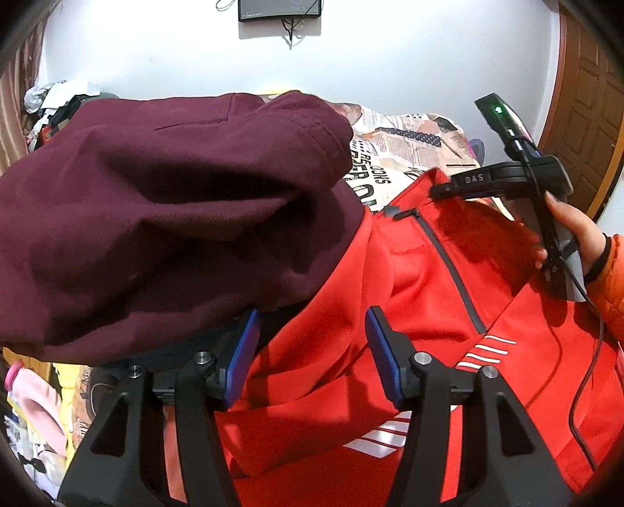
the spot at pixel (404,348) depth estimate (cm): 8
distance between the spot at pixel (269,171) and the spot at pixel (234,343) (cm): 6
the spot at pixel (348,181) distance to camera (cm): 34
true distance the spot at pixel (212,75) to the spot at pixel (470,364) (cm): 143
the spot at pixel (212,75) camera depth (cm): 92
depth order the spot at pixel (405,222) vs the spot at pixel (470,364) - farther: spot at pixel (405,222)
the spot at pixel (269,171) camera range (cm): 7
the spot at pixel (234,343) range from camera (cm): 8
